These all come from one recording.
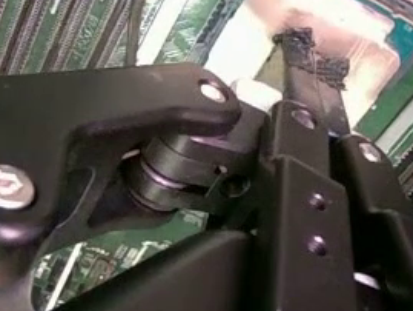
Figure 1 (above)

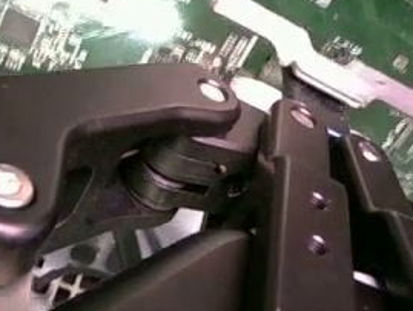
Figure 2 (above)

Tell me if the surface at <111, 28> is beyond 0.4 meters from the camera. no
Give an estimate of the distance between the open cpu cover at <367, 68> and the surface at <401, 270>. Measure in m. ~0.114 meters
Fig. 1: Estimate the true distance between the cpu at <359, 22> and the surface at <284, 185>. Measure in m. ~0.069 meters
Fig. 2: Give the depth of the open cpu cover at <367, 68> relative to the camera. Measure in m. ~0.193 meters
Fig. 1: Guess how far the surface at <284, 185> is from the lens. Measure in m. ~0.092 meters
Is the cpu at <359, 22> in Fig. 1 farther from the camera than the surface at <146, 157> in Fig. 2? yes
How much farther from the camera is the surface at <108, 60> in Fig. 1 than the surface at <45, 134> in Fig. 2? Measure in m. 0.082 meters
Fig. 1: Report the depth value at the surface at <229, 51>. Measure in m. ~0.153 meters
